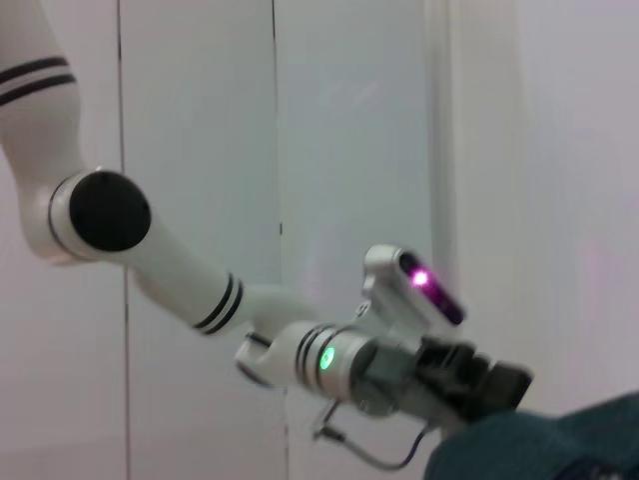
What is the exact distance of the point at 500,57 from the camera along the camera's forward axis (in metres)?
1.050

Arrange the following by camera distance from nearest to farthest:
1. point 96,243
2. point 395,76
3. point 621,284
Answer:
1. point 96,243
2. point 621,284
3. point 395,76

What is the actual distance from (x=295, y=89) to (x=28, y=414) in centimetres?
109.1

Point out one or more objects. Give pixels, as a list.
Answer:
- bag (559, 444)

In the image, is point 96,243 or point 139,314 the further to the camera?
point 139,314

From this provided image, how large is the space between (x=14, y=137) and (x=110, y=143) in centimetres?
111.4

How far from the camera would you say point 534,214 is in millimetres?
954

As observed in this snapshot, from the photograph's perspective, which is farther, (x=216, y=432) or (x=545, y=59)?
(x=216, y=432)

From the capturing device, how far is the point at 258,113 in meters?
1.472

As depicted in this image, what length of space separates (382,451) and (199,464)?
51.4 centimetres

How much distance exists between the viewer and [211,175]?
4.897ft

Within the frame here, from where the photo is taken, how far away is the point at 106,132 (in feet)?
4.888

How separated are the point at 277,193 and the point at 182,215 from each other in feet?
0.794

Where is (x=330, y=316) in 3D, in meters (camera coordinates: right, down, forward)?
(0.012, 0.180, 1.459)

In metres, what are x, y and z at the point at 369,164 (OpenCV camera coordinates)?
(0.103, -0.182, 1.422)

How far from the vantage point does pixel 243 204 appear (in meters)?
1.494

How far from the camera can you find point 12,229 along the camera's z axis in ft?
5.202

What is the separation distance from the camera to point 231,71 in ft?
4.792
